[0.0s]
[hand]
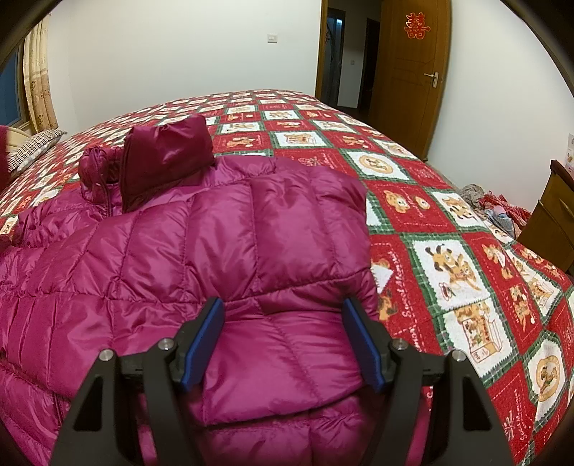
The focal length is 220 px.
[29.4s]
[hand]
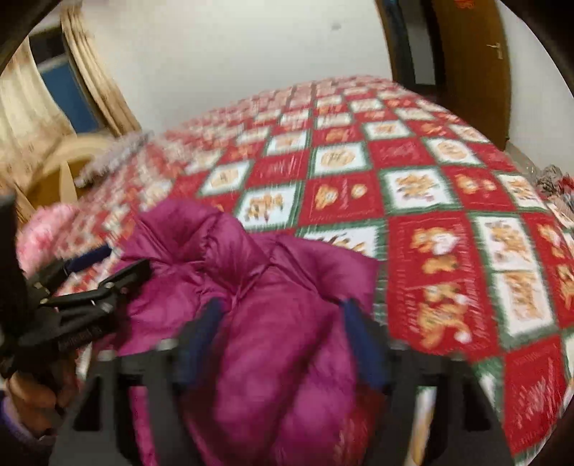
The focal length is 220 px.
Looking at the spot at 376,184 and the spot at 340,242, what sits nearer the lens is the spot at 340,242.
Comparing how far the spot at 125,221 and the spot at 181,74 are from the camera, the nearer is the spot at 125,221.
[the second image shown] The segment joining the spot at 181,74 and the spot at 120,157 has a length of 108cm.
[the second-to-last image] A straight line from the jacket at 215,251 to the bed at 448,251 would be 19cm long.
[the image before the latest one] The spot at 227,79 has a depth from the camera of 143cm.
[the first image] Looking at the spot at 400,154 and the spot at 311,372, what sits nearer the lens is the spot at 311,372.
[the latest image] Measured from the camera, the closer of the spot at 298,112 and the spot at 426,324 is the spot at 426,324.
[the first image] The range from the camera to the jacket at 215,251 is 12cm.
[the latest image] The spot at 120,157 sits 103cm from the camera.
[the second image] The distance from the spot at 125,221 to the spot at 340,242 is 46cm.
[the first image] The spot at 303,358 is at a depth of 9cm.
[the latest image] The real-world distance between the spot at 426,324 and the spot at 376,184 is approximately 17cm.
